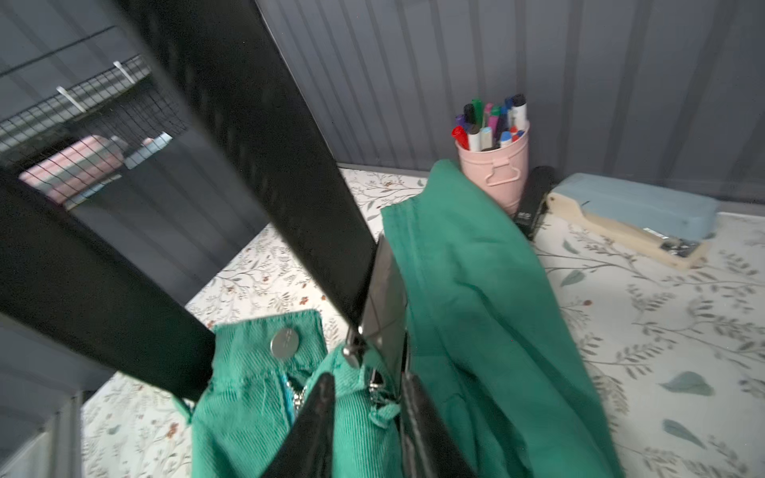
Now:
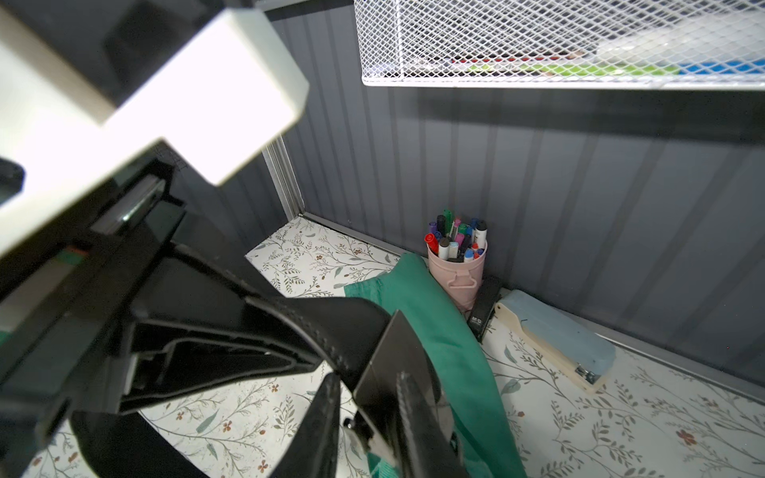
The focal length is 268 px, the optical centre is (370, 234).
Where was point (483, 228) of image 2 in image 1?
[521, 103]
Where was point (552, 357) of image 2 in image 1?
[627, 238]
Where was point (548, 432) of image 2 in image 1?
[625, 316]
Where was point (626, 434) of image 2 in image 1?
[739, 307]
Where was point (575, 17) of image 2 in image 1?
out of view
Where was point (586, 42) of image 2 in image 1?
out of view
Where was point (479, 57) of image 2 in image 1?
out of view
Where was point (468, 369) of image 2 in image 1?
[517, 262]
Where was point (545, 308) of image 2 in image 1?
[612, 183]
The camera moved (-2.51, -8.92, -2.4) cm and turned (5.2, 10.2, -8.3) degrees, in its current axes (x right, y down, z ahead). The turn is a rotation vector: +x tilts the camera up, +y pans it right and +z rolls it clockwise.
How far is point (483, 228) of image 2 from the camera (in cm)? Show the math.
Match in image 1: (521, 103)
Lens distortion: small, but non-square pixels can throw off triangulation
Estimated depth: about 40.5 cm
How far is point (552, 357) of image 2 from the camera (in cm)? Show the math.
Match in image 1: (627, 238)
Lens distortion: small, but non-square pixels can throw off triangulation
Estimated depth: about 38.1 cm
